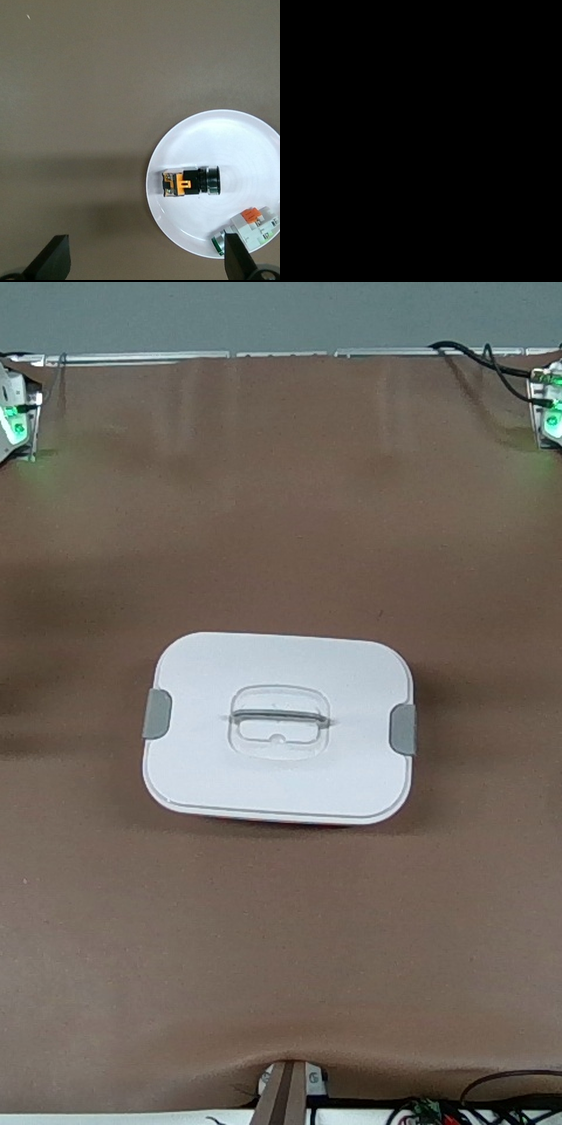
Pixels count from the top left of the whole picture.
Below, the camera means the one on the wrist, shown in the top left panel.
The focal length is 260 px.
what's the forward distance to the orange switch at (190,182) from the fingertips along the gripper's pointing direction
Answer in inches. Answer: The orange switch at (190,182): 5.4 inches.
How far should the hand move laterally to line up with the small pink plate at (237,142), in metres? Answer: 0.105 metres right.
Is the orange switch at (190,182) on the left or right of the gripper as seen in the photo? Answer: Right, that's it.
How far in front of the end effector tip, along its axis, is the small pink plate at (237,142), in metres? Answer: About 0.173 metres along the axis.
